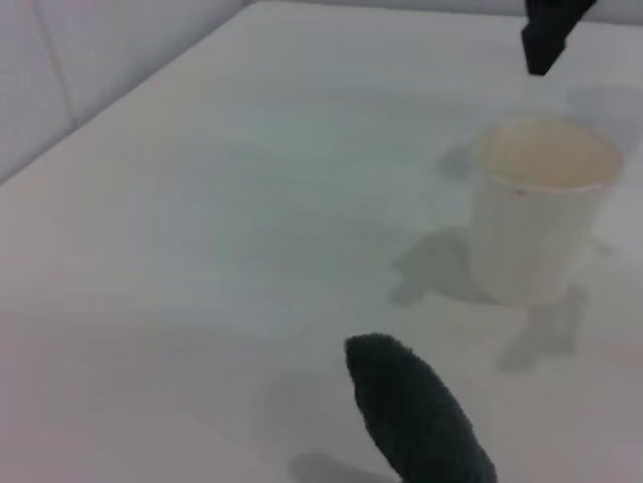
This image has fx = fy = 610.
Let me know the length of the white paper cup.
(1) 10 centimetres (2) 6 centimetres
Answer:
(1) 10 centimetres
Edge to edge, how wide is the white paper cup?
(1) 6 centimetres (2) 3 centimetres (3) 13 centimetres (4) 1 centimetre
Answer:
(1) 6 centimetres
